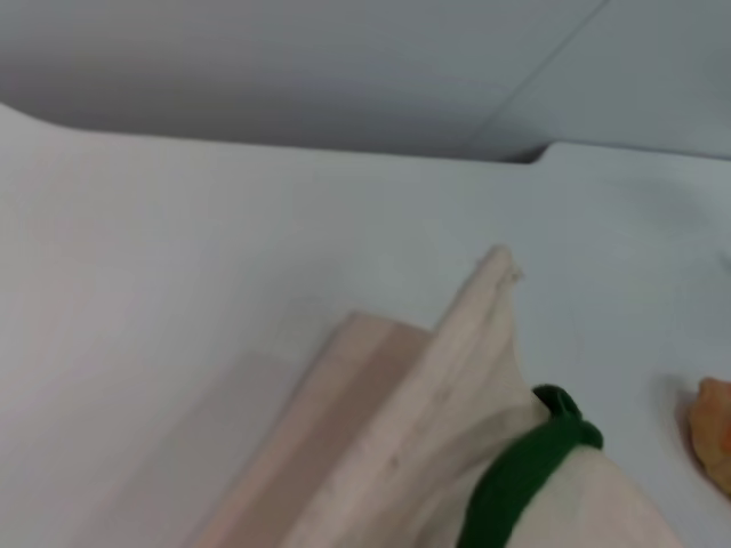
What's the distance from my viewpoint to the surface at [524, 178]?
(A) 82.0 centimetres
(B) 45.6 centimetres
(B)
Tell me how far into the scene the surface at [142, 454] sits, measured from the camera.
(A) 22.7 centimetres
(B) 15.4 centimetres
(A)
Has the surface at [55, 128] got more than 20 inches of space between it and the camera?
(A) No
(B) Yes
(A)
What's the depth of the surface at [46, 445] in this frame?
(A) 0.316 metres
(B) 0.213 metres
(B)
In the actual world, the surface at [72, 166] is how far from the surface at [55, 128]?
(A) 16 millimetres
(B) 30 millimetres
(A)
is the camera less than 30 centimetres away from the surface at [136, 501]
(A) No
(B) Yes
(B)
